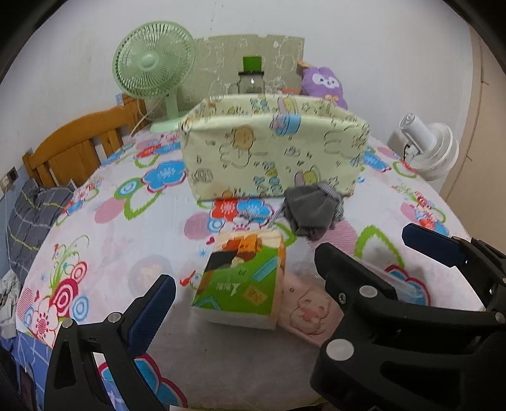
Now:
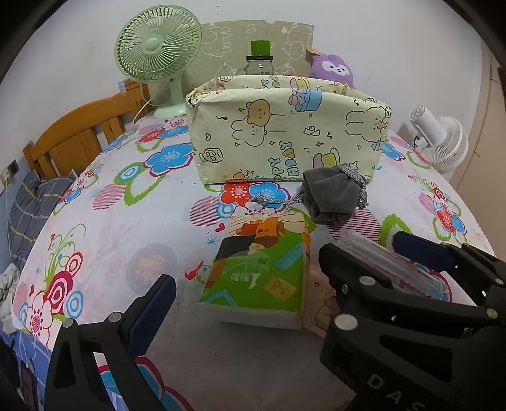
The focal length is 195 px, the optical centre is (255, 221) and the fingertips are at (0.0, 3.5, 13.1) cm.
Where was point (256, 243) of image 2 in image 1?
[238, 257]
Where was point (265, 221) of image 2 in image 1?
[246, 238]
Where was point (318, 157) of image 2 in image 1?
[299, 175]
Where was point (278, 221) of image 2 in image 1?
[257, 238]
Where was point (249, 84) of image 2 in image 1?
[239, 103]
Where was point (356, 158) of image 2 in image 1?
[336, 174]
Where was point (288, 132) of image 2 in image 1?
[270, 154]
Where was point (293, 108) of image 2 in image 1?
[274, 132]
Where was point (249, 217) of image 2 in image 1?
[233, 234]
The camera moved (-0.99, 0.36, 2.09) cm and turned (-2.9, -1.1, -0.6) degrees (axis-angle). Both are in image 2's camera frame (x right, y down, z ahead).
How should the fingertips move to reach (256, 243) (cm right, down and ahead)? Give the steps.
Same point in image 1: (238, 257)
Lens distortion: too large to triangulate
Estimated depth ≈ 11.0 cm
Right of the camera = (x − centre x) × depth / focal length = (256 − 255) × 11.0 / 195 = 0.1 cm
Down from the camera = (y − centre y) × depth / focal length = (243 − 221) × 11.0 / 195 = 1.2 cm
Offset = (right, down, depth) − fingertips = (0.1, 1.2, 11.0) − (0.0, 3.5, 13.1) = (0.1, -2.3, -2.1) cm
Between the fingers? no
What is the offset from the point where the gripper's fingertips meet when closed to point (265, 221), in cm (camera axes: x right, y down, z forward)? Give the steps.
Same point in image 1: (246, 238)
Lens distortion: small
Corrected for the turn = (246, 238) rotated by (2.9, 1.1, 0.6) degrees = (250, 228)
Parallax in x = 250 − 265 = -15 px
Pixels from centre = 250 − 255 = -5 px
Depth = (focal length × move right − pixels from centre × move ahead) / parallax = (195 × (-0.99) − (-5) × 2.09) / (-15) = (-193.05 − (-10.45)) / (-15) = -182.6 / (-15) = 12.2 cm
Right of the camera = (x − centre x) × depth / focal length = (265 − 255) × 12.2 / 195 = 0.6 cm
Down from the camera = (y − centre y) × depth / focal length = (221 − 221) × 12.2 / 195 = 0.0 cm
Offset = (right, down, depth) − fingertips = (0.6, 0.0, 12.2) − (0.0, 3.5, 13.1) = (0.6, -3.5, -0.9) cm
Between the fingers? no
